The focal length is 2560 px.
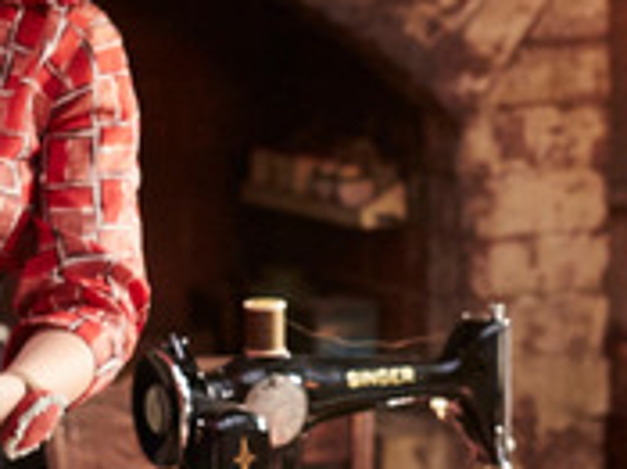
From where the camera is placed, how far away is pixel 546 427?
5.13 metres

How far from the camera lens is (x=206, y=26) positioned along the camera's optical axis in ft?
17.3

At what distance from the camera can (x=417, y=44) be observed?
4.84 metres

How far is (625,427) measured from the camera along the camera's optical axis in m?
5.15

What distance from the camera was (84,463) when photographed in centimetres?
323

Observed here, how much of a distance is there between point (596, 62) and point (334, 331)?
2.43ft

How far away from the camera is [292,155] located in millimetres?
5188

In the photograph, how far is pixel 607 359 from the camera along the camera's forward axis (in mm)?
5186

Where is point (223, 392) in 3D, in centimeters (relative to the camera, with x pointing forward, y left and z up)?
(263, 9, -16)

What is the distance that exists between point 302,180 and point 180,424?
256 centimetres

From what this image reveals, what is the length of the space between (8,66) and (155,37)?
2677mm

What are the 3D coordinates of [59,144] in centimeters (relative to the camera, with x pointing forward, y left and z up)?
(258, 25, 9)

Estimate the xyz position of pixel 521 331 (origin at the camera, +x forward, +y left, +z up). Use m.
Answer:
(5.06, -0.41, -0.19)

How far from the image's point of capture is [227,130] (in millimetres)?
5348

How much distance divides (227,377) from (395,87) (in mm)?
2408

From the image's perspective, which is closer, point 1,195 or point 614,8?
point 1,195

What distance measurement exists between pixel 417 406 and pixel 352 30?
6.67ft

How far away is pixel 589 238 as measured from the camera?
510 cm

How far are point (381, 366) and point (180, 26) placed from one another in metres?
2.55

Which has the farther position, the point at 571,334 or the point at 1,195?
the point at 571,334
